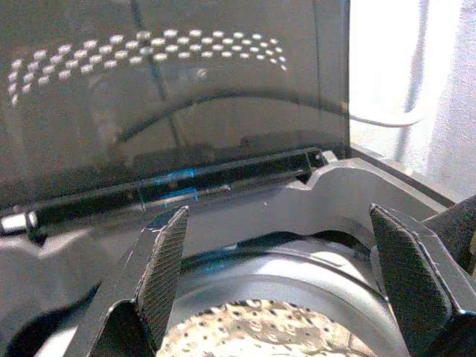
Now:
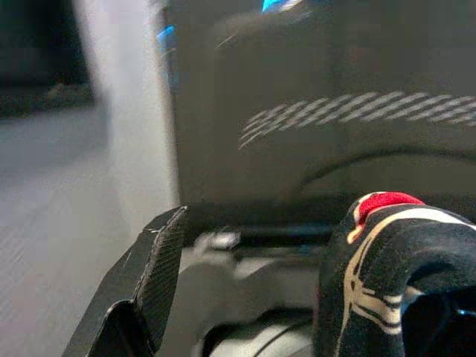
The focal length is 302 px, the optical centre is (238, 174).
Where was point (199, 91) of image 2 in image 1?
out of view
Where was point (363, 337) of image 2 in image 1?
on the gripper
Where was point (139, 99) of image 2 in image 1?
out of view
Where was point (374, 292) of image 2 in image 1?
on the gripper
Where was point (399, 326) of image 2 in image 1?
out of view
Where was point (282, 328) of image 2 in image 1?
hidden
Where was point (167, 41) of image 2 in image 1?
out of view
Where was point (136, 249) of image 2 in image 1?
on the gripper
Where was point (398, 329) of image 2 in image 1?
out of view
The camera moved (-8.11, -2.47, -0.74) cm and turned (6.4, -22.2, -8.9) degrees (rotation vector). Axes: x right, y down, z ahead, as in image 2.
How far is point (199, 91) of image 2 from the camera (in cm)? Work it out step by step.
In image 1: out of view, so can't triangulate
Estimated depth ≈ 31.6 cm
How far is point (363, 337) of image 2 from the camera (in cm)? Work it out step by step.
In image 1: it moves with the camera, so can't triangulate
Estimated depth ≈ 6.9 cm
